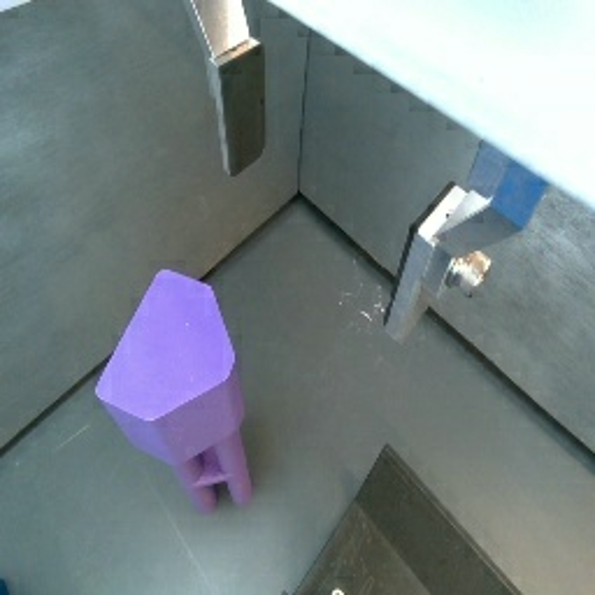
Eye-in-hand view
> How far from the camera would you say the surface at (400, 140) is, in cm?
33.7 centimeters
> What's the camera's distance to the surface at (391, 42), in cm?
6.9 centimeters
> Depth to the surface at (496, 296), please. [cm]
30.5 centimeters
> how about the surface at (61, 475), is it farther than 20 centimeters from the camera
Yes
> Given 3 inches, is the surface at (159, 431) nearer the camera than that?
No
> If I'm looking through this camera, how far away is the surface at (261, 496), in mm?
268 millimeters
